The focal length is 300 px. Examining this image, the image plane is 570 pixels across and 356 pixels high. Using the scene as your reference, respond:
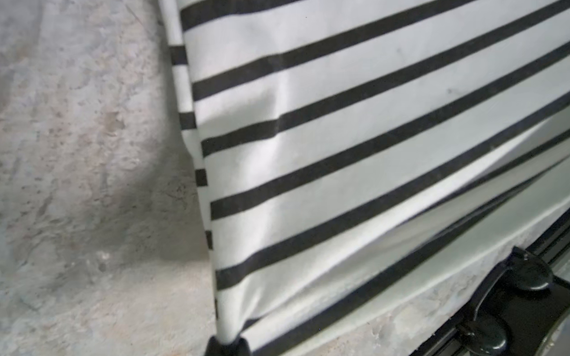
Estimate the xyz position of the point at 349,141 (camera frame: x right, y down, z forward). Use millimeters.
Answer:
(22, -12, 118)

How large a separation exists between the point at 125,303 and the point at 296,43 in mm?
108

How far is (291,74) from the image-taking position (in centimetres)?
10.2

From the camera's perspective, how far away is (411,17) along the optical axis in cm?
12.2

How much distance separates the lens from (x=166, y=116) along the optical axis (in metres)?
0.094

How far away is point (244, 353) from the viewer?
0.082 metres

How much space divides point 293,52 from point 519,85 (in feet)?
0.387

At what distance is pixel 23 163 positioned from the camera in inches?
2.91

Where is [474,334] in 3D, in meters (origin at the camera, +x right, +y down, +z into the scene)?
(0.156, 0.124, 0.296)

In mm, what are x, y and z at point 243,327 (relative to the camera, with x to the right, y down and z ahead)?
(-14, 45, 96)

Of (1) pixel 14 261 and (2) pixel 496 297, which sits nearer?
(1) pixel 14 261

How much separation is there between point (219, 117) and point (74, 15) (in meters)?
0.048

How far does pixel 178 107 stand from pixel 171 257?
0.055 metres

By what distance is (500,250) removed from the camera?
0.966 feet

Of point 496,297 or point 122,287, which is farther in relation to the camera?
point 496,297

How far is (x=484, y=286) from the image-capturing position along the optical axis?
0.294 m

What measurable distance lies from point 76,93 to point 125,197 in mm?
35

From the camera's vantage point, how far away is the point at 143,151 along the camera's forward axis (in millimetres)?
93

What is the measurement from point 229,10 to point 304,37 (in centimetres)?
2.7

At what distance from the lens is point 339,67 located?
0.111 meters

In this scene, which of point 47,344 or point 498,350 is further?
point 498,350

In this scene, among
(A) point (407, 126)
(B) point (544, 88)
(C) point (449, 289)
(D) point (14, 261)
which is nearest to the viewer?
(D) point (14, 261)

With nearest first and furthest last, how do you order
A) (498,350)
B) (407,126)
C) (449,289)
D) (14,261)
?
(14,261), (407,126), (449,289), (498,350)
